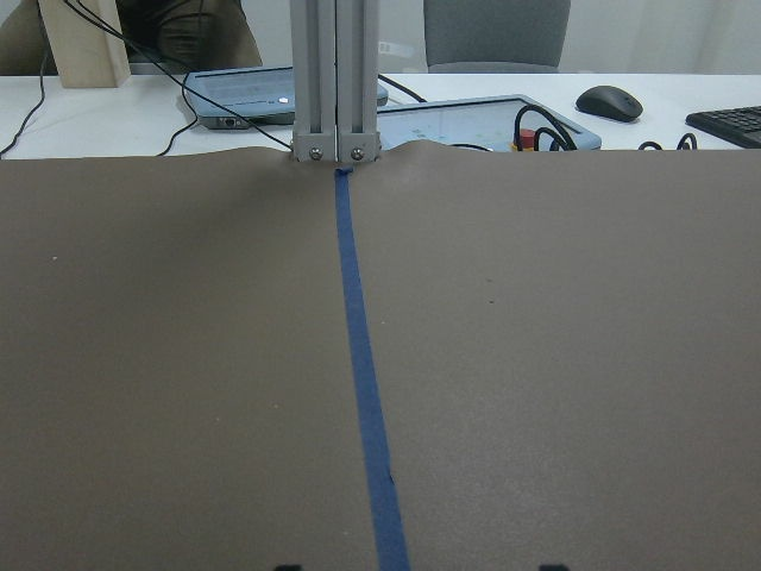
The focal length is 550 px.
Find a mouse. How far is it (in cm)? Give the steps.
Pixel: (608, 104)
Edges: (581, 95), (642, 110)
Span in the image = √((642 - 581)² + (110 - 95)²) = 63 px
Physical span ≈ 9.2 cm
Distance from the camera = focal length × physical span / span in the image = 550 × 9.2 / 63 = 80.3 cm
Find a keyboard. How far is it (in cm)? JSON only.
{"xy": [728, 123], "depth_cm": 78.8}
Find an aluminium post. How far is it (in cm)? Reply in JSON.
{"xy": [343, 76], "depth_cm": 40.3}
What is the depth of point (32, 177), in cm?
40.7
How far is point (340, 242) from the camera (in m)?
0.342
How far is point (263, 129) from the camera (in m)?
0.748
